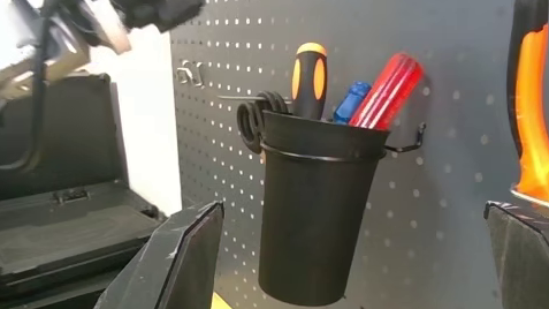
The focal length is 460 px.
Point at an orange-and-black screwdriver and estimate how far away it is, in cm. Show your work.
Position in the image: (310, 65)
Edge pixels: (292, 81), (326, 81)
Size in the image = 326 - 292 = 34 px
Physical size: about 2.4 cm
Depth = focal length * physical size / size in the image = 460 * 2.4 / 34 = 32.5 cm
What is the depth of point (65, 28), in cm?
24.2
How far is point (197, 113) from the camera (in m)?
0.617
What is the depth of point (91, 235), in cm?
96.7
